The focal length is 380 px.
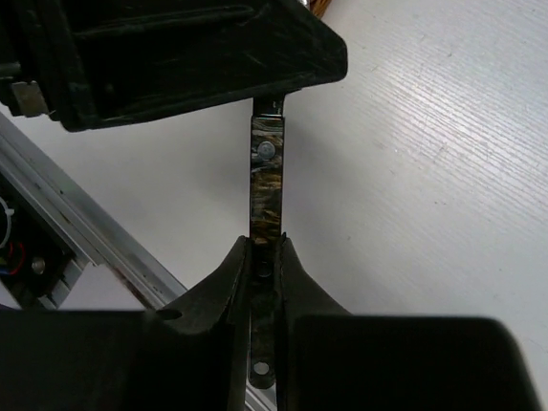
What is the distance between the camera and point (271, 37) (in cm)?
11.3

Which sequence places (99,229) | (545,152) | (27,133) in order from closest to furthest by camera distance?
(545,152) < (99,229) < (27,133)

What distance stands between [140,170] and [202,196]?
0.252ft

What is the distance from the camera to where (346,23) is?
0.985ft

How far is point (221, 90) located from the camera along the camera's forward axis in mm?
115

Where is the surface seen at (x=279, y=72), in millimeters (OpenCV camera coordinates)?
(2, -42, 117)

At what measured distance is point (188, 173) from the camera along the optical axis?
0.357 meters

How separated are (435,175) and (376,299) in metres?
0.107

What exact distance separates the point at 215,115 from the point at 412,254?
0.687 ft

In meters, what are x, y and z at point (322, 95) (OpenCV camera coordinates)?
(0.040, -0.091, 0.308)

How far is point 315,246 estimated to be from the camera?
1.029 ft

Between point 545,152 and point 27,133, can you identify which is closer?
point 545,152

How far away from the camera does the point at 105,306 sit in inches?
15.50

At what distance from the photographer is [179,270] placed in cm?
36.3

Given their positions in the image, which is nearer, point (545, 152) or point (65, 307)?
point (545, 152)

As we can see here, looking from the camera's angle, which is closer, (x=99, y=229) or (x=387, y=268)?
(x=387, y=268)

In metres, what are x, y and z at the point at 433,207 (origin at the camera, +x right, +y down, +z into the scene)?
(0.121, 0.002, 0.279)

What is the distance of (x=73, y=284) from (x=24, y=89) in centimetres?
37.1

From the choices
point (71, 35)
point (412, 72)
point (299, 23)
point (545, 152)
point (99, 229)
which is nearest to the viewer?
point (71, 35)

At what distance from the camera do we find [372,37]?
0.293 meters

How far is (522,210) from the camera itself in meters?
0.258

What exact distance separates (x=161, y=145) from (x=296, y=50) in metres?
0.278

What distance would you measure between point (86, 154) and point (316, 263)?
27.3 centimetres
